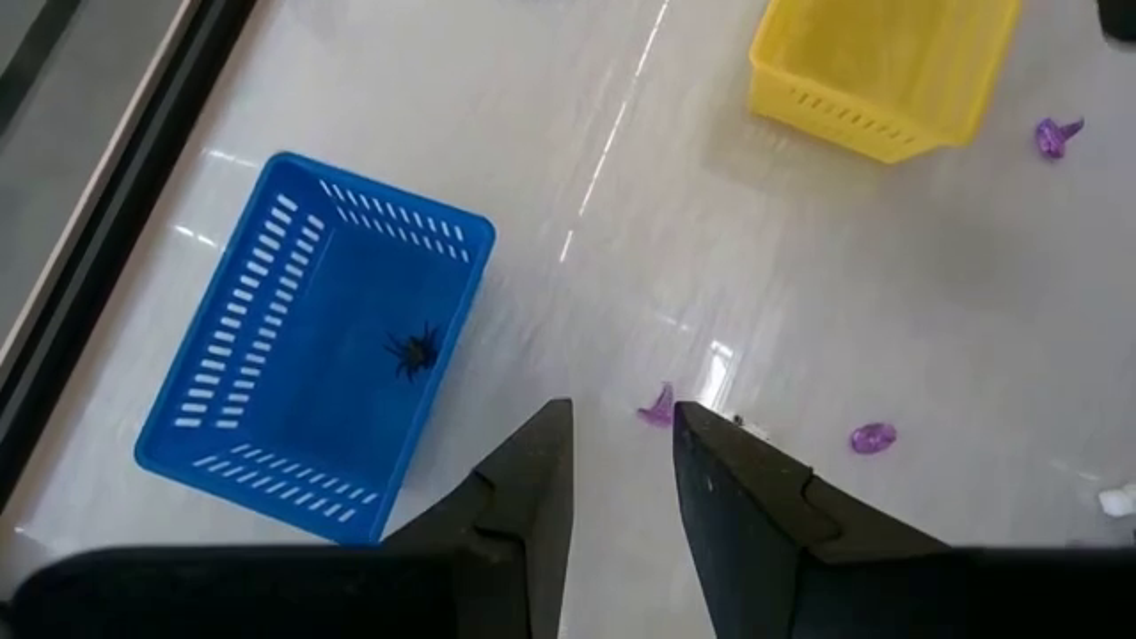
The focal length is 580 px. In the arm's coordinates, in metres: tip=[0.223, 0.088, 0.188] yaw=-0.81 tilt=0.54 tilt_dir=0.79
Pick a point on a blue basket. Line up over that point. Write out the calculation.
Blue basket: pixel (313, 394)
Going straight down, the gripper lands at: (599, 433)
Offset right in the image ≈ -0.150 m
Offset up in the image ≈ 0.019 m
Image right, in the arm's axes = (cos(yaw), sin(yaw)) = (cos(-0.81), sin(-0.81)) = (0.689, -0.724)
Image up, in the arm's axes = (-sin(yaw), cos(yaw)) = (0.724, 0.689)
Move = offset right × image right + offset up × image up = -0.150 × (0.689, -0.724) + 0.019 × (0.724, 0.689) = (-0.090, 0.122) m
New position = tip + move = (0.223, 0.088) + (-0.090, 0.122) = (0.133, 0.210) m
Distance to move = √((-0.090)² + 0.122²) = 0.152 m
Lined up before moving (within 0.02 m)? 0.152 ≥ 0.02, so no
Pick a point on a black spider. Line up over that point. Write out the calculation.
Black spider: pixel (414, 348)
Going straight down, the gripper lands at: (599, 433)
Offset right in the image ≈ -0.098 m
Offset up in the image ≈ 0.044 m
Image right, in the arm's axes = (cos(yaw), sin(yaw)) = (cos(-0.81), sin(-0.81)) = (0.689, -0.724)
Image up, in the arm's axes = (-sin(yaw), cos(yaw)) = (0.724, 0.689)
Move = offset right × image right + offset up × image up = -0.098 × (0.689, -0.724) + 0.044 × (0.724, 0.689) = (-0.036, 0.101) m
New position = tip + move = (0.223, 0.088) + (-0.036, 0.101) = (0.187, 0.189) m
Distance to move = √((-0.036)² + 0.101²) = 0.107 m
Lined up before moving (within 0.02 m)? 0.107 ≥ 0.02, so no
